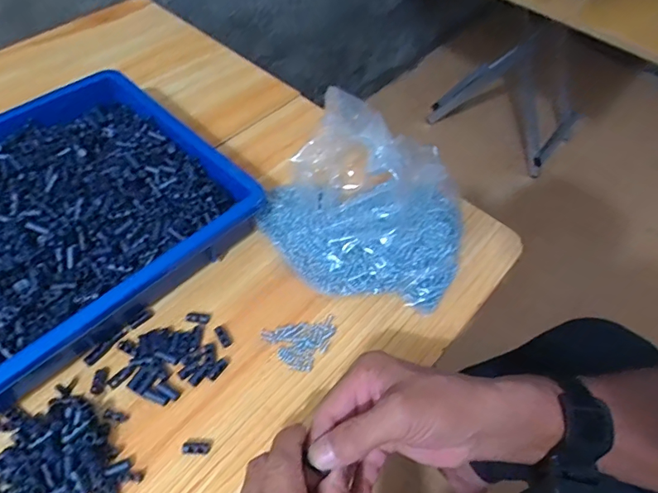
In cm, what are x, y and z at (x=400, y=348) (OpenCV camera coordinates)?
(6.2, 8.9, 40.9)

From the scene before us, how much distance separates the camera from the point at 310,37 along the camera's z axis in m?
1.041

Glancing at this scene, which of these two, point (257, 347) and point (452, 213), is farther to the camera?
point (452, 213)

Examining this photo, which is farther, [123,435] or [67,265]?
[67,265]

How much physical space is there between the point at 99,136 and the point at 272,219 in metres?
0.193

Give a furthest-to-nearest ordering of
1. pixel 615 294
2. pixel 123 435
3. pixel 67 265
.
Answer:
pixel 615 294, pixel 67 265, pixel 123 435

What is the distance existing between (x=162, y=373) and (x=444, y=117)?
114.3 centimetres

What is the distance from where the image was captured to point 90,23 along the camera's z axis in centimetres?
65.2

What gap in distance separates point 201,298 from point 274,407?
0.383 feet

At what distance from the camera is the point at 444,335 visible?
0.415 meters

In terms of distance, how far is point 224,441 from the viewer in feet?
1.145

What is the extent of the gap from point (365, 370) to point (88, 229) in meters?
0.259

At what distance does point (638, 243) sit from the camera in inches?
46.45

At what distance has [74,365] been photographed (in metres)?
0.368

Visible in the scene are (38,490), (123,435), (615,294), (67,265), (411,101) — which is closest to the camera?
(38,490)

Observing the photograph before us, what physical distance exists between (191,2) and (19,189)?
0.536 meters

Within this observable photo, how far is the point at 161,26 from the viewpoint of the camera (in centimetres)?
66.3

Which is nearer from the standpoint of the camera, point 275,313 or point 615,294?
point 275,313

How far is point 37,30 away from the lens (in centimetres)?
61.8

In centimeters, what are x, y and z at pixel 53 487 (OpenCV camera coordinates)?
(-18.4, 16.1, 31.3)

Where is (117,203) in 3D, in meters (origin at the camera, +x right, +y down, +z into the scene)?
(-0.182, -0.037, 0.403)

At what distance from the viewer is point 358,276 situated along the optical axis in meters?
0.401

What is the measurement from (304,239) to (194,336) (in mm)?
124
